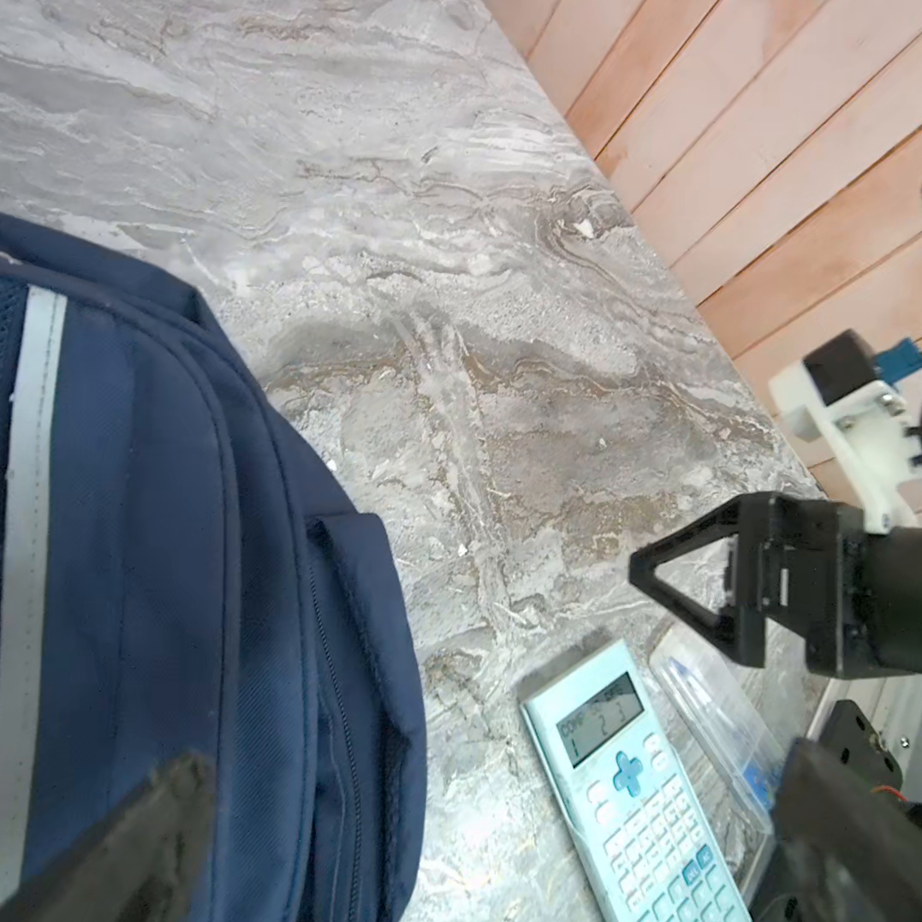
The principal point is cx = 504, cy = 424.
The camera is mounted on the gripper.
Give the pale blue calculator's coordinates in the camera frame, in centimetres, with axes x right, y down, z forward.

9.1, 21.9, 30.3

